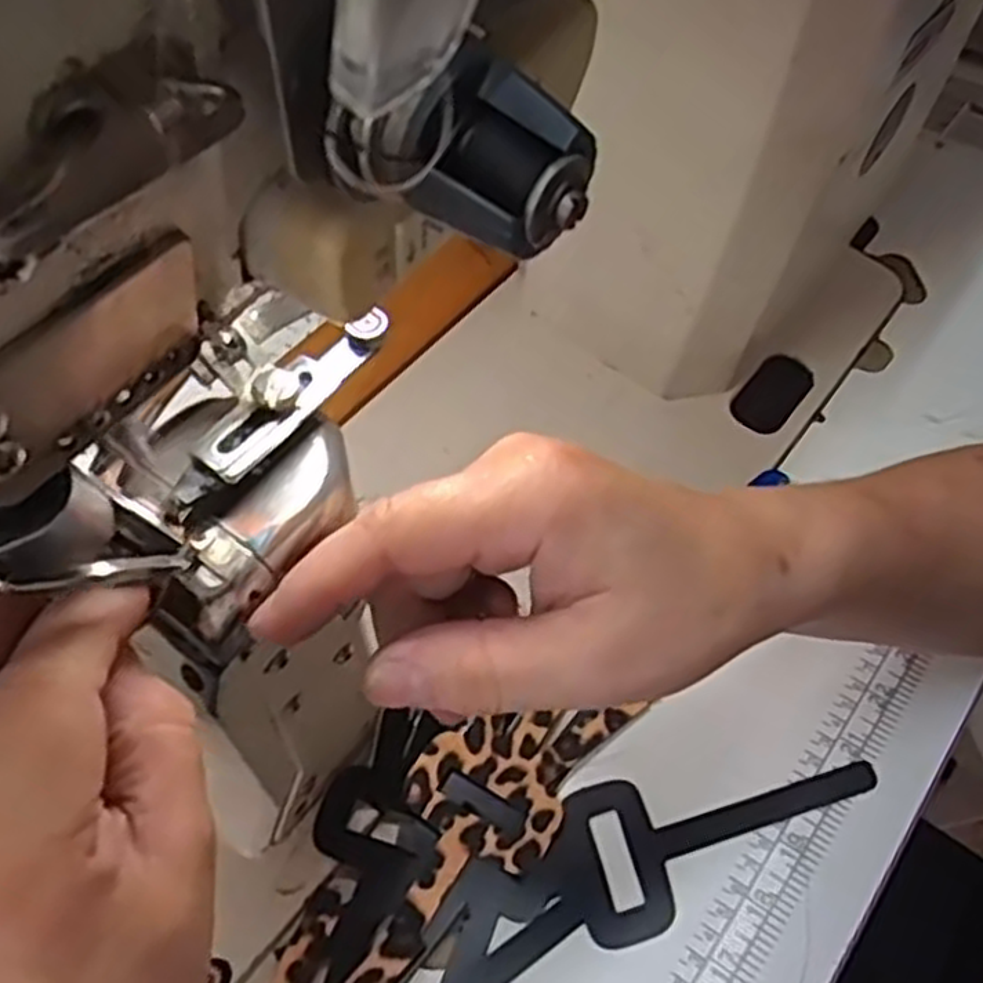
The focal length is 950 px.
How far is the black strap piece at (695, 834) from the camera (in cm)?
36.7
